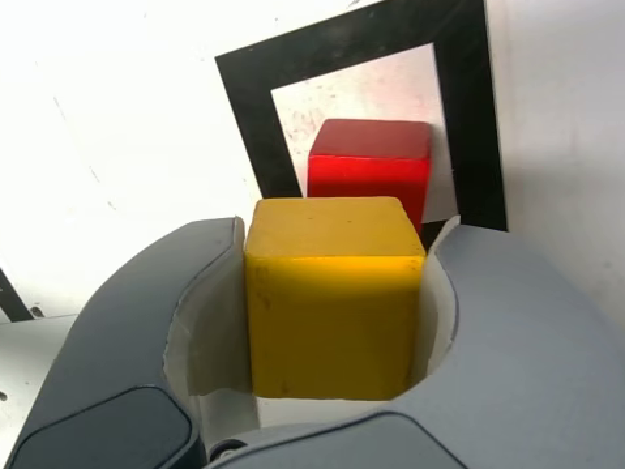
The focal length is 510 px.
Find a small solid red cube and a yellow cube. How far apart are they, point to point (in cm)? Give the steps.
Small solid red cube: at (360, 158), depth ≈ 16.3 cm
Yellow cube: at (334, 264), depth ≈ 10.6 cm
Difference across the image ≈ 3.9 cm
Depth difference = 16.3 - 10.6 = 5.7 cm
Straight-line distance = √(difference across the image² + depth difference²) = √(3.9² + 5.7²) = 6.9 cm
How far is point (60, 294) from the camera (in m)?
0.297
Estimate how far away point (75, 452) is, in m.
0.067
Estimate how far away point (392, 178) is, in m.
0.162
